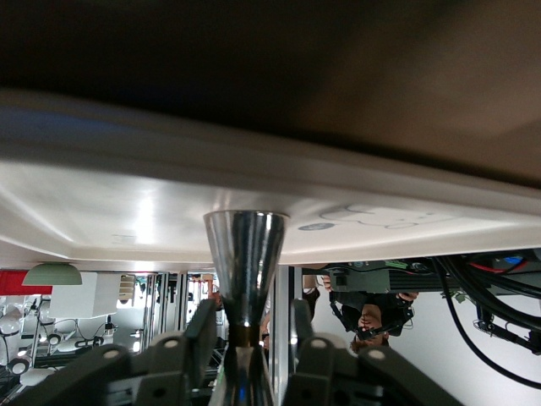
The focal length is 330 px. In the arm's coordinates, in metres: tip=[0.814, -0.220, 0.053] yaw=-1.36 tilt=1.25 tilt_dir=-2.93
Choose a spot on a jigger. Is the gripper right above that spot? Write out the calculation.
Jigger: pixel (245, 238)
Spot straight below the gripper: (252, 224)
Offset right in the picture: about -0.001 m
Offset up in the picture: about 0.033 m (as if seen from straight overhead; perspective puts the point's pixel below the landing spot)
Picture right, in the arm's axes = (cos(yaw), sin(yaw)) = (cos(-1.36), sin(-1.36)) = (0.209, -0.978)
Picture up, in the arm's axes = (-sin(yaw), cos(yaw)) = (0.978, 0.209)
Move = offset right * picture right + offset up * picture up = -0.001 * (0.209, -0.978) + 0.033 * (0.978, 0.209) = (0.032, 0.008) m
Target = tip + move = (0.814, -0.220) + (0.032, 0.008) = (0.846, -0.212) m
Length of the move = sqrt(0.032^2 + 0.008^2) = 0.033 m
Lined up (within 0.02 m)? 0.033 >= 0.02, so no
